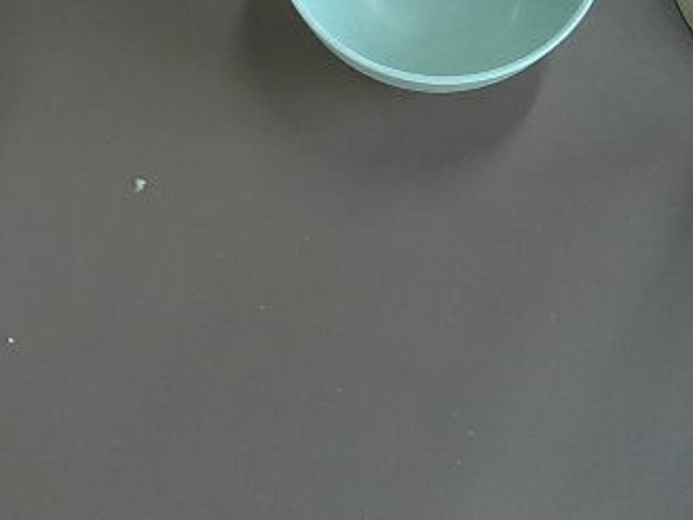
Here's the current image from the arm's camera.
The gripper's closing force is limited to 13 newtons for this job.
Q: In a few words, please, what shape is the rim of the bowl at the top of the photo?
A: Curved, apparently round
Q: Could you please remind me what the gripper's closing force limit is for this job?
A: The closing force limit is 13 newtons.
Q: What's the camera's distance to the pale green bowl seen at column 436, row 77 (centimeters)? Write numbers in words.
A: thirty-seven centimetres
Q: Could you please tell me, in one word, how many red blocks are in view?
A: Zero
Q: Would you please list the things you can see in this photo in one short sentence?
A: There is a pale green bowl, a few small pale crumbs or specks, and the edge of an unidentified object at the top right, all on a dark grey surface.
